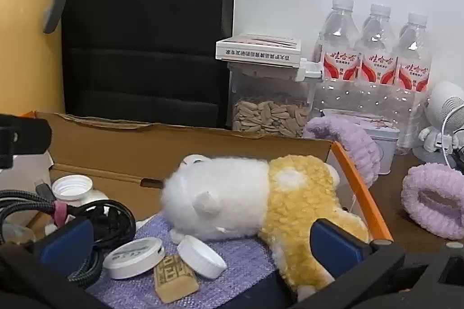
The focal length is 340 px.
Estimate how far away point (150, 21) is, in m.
0.43
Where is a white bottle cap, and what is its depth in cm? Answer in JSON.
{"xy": [195, 252], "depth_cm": 17.9}
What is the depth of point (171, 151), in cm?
33.9
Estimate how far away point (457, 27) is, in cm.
42.5
